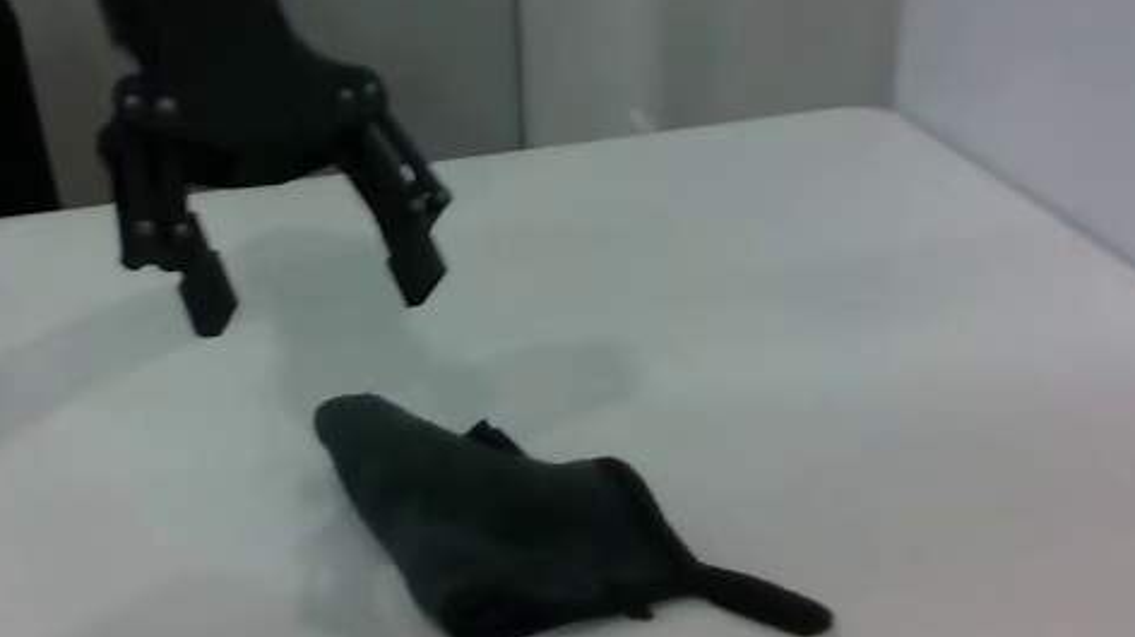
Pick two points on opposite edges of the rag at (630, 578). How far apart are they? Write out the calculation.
True size: about 16.3 cm
Opposite edges: (350, 499), (822, 633)
Size in pixels = sqrt((822 - 350)^2 + (633 - 499)^2) = 491 px
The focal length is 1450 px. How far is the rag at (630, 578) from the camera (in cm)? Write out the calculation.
Depth = focal length * true size / size in pixels = 1450 * 16.3 / 491 = 48.1 cm
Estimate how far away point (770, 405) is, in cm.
57.2
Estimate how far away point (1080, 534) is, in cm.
49.3
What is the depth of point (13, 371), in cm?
62.7
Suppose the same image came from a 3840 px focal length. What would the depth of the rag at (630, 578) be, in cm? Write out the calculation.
Depth = focal length * true size / size in pixels = 3840 * 16.3 / 491 = 127.5 cm
